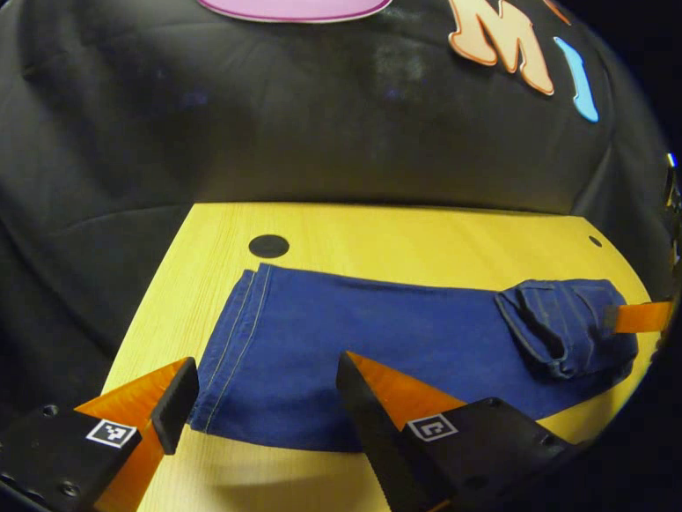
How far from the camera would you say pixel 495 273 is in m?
0.374

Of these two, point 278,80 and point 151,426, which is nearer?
point 151,426

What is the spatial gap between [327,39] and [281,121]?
15.8 cm

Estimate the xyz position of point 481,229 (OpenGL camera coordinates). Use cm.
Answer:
(26.3, 5.0, -47.0)

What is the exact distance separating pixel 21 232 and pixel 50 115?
266 mm

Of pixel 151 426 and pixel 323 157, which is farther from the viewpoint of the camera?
pixel 323 157

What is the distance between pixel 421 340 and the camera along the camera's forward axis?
9.88 inches

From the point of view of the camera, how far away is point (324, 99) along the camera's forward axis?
0.338 metres

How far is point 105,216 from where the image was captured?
13.55 inches

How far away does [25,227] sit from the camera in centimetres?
26.3

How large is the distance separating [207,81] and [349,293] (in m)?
0.356

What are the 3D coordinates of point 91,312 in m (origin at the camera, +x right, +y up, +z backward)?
(-0.470, -0.135, -0.374)

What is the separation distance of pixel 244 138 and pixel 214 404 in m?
0.376

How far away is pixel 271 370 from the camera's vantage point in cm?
20.5

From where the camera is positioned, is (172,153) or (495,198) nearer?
(172,153)

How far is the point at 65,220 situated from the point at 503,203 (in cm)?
86.4

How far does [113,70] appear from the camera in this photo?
0.690ft

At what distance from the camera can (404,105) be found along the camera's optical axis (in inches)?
14.34

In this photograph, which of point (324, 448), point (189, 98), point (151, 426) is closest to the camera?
point (151, 426)

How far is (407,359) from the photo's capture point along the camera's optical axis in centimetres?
23.3

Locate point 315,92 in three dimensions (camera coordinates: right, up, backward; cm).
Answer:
(-1.9, 25.3, -32.9)

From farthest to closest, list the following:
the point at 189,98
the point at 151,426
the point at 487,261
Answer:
the point at 487,261 → the point at 189,98 → the point at 151,426

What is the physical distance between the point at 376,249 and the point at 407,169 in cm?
18.0
